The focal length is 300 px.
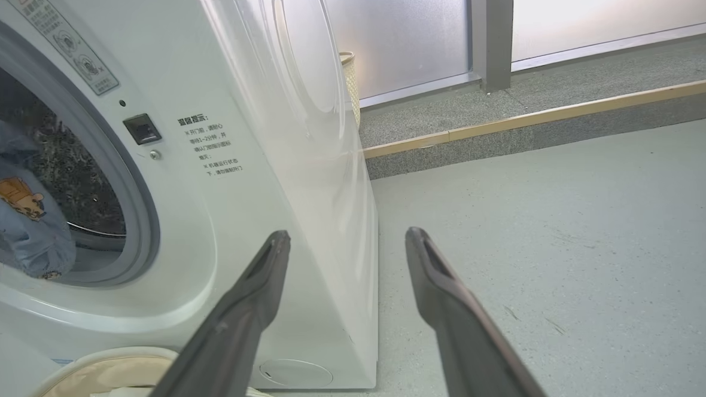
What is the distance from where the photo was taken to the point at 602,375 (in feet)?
1.42

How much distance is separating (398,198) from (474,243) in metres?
0.28

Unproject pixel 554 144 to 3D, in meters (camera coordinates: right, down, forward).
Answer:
(0.625, -0.168, 0.917)

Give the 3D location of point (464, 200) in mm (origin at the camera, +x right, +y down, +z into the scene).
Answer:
(309, 6, 828)

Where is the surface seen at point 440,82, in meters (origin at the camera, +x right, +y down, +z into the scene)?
(0.329, -0.436, 1.116)

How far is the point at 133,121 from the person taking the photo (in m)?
0.23

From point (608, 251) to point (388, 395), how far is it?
520 millimetres

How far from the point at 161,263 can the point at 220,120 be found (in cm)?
22.9

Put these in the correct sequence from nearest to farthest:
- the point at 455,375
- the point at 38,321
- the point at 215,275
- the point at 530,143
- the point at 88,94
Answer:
1. the point at 455,375
2. the point at 88,94
3. the point at 215,275
4. the point at 38,321
5. the point at 530,143

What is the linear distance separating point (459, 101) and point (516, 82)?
0.712ft

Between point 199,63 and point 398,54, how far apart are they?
1.03 meters

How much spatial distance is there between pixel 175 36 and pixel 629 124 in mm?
1155

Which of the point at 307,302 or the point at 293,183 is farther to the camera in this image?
the point at 307,302

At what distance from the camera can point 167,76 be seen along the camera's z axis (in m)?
0.19

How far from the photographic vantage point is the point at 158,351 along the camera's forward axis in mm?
403

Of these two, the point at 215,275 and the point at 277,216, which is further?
the point at 215,275

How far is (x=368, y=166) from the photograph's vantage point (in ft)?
3.22

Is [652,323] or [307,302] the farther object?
[652,323]

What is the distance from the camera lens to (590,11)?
0.96 meters

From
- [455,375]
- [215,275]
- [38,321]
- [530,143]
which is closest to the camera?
[455,375]

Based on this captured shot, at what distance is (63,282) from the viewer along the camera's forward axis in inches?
14.85

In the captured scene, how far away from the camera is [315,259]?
28.7 centimetres

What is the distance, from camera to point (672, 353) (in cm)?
42.8
